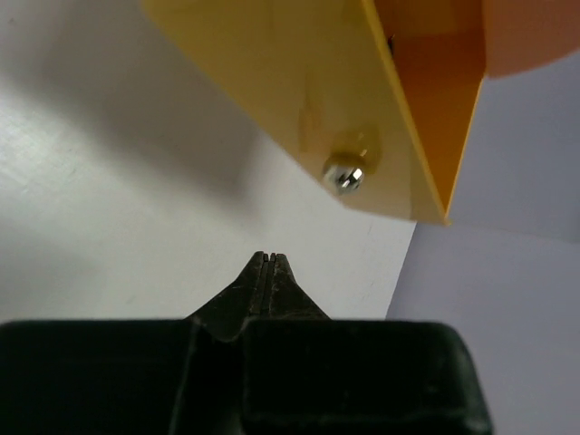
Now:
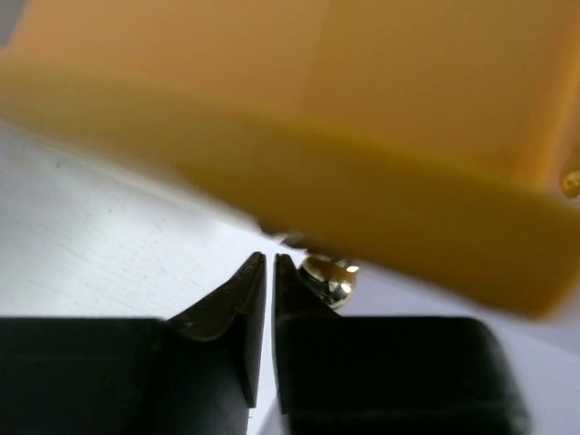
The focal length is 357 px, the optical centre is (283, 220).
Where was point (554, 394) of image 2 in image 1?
out of view
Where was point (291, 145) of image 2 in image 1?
out of view
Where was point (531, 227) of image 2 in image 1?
out of view
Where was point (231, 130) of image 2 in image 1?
out of view
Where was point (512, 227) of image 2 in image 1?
out of view
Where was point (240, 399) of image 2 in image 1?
on the gripper
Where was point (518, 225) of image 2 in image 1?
out of view
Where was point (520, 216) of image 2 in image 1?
out of view
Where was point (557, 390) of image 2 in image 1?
out of view
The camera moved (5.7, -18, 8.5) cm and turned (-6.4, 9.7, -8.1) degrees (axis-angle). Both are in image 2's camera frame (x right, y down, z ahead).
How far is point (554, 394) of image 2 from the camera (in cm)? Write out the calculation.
Match in image 1: out of view, so can't triangulate
Depth by eye ≈ 70.2 cm
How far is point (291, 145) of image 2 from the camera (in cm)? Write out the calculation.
Match in image 1: out of view, so can't triangulate
Depth by eye ≈ 8.2 cm
